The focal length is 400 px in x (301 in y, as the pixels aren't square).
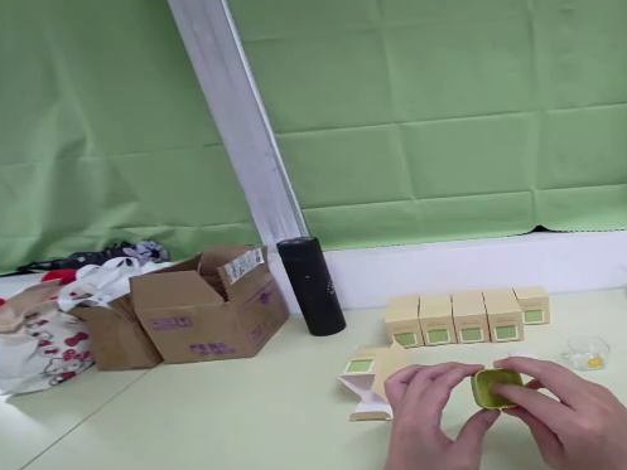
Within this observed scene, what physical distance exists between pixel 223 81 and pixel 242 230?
36.4 centimetres

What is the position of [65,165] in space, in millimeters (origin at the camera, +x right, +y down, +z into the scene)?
(-451, -173, 995)

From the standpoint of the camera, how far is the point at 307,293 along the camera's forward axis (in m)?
0.702

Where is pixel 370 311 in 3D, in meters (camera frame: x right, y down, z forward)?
(0.104, 0.195, 0.769)

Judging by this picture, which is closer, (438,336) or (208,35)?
(438,336)

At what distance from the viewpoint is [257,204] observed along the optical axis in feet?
2.820

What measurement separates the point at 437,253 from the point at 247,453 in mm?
489

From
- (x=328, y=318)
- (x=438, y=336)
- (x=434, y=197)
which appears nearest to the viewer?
(x=438, y=336)

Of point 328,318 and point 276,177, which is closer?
point 328,318

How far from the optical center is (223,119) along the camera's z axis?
31.79 inches

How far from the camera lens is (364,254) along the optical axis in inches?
31.39

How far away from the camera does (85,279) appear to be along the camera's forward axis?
0.816m

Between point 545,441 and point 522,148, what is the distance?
645mm

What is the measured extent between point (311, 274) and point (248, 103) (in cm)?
40.3

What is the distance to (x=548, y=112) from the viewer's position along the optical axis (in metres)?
0.653

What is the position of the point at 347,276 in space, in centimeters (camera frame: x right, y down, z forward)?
(6.4, 10.7, 79.8)

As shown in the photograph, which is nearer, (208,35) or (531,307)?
(531,307)

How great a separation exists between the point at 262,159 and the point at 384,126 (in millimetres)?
234

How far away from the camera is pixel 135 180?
3.152 ft

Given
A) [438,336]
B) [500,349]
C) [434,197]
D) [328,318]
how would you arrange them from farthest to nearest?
[434,197], [328,318], [438,336], [500,349]

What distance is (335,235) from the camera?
89.4cm

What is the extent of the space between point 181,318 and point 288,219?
0.298 m

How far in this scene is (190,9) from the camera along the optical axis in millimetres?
745
